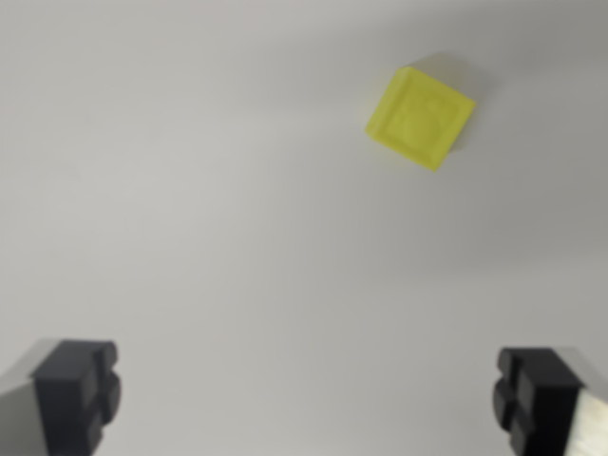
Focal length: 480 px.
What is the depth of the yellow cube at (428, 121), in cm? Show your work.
Actual size ≈ 5.9 cm
Endpoints: (383, 97), (456, 137)
Size in the image = √((456 − 383)² + (137 − 97)²) = 83 px
Depth = focal length × actual size / size in the image = 480 × 5.9 / 83 = 34.1 cm
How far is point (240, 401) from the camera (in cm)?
45.5
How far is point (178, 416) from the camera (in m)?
0.459
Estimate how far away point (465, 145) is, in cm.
39.3
